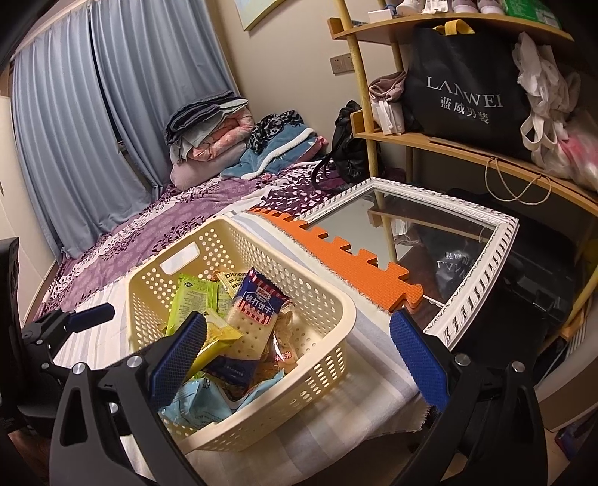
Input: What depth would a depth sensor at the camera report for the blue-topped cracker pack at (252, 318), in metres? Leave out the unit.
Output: 0.21
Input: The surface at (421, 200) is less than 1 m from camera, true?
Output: yes
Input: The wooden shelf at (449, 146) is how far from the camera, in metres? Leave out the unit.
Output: 0.40
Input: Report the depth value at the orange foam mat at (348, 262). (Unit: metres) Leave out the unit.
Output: 0.34
